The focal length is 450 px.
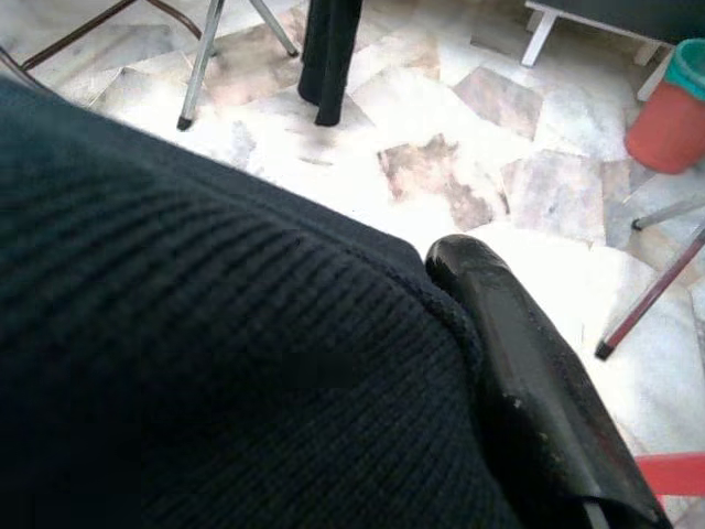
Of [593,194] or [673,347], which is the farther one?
[593,194]

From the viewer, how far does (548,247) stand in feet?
3.333

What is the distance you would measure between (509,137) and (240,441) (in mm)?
1299

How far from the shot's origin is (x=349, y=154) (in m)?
1.110

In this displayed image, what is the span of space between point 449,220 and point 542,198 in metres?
0.268

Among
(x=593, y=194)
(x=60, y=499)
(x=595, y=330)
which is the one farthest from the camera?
(x=593, y=194)

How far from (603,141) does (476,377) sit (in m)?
1.441

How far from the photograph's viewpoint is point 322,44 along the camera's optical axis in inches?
36.18

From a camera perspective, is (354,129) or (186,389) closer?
(186,389)

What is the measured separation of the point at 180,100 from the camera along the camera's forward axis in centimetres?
114.5

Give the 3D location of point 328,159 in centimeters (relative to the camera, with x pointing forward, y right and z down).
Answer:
(109.1, -6.4, -24.9)

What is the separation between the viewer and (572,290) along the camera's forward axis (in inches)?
37.65

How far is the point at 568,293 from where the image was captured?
37.45 inches

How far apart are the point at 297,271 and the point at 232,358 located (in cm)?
1.5

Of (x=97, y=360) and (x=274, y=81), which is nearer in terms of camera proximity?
(x=97, y=360)

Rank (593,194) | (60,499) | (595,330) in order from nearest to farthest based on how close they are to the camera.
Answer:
(60,499)
(595,330)
(593,194)

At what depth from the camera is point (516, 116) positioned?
4.218ft

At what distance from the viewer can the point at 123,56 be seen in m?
1.223

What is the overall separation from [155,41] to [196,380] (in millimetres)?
1495

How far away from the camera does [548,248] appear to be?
3.333ft

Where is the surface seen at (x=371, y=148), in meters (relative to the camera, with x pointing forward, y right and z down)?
(1.133, 0.042, -0.287)

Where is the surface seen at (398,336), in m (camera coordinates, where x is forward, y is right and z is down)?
(0.059, 0.006, 0.010)

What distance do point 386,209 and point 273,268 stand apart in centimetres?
96.5
